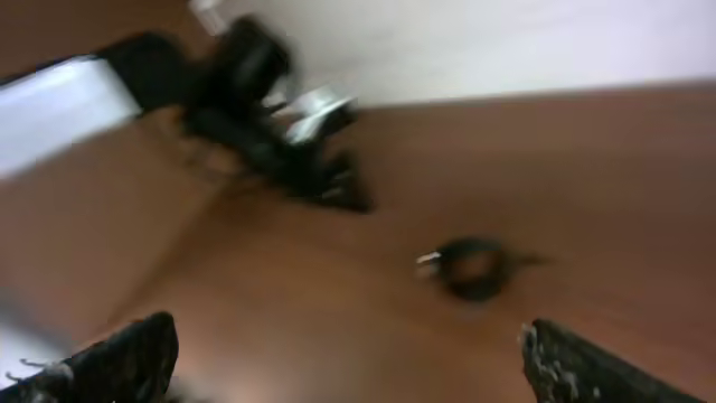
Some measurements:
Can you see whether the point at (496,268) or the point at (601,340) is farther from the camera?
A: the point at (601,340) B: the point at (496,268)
B
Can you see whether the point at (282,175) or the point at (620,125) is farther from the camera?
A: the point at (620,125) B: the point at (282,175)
A
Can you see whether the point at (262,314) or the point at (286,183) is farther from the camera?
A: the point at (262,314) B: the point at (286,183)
A
